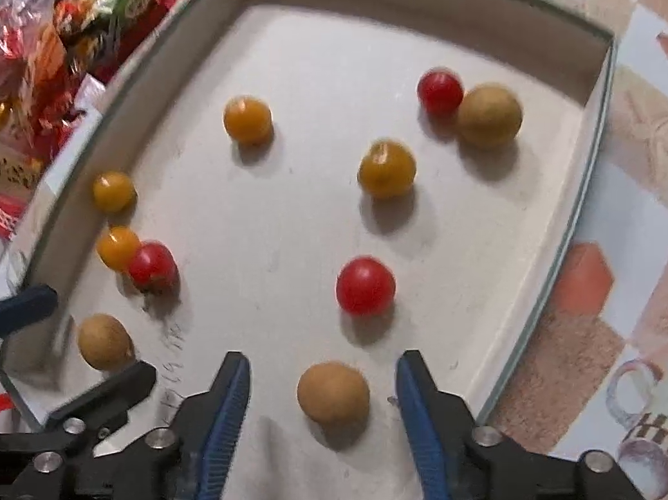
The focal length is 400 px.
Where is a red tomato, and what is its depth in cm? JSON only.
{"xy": [364, 290], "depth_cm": 13.6}
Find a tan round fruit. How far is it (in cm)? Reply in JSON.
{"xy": [490, 116], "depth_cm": 13.3}
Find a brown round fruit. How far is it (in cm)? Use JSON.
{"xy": [103, 342], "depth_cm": 15.7}
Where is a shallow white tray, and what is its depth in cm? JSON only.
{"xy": [329, 35], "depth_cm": 18.3}
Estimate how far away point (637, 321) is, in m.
0.126
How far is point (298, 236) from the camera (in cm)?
16.4
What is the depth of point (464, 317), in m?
0.143
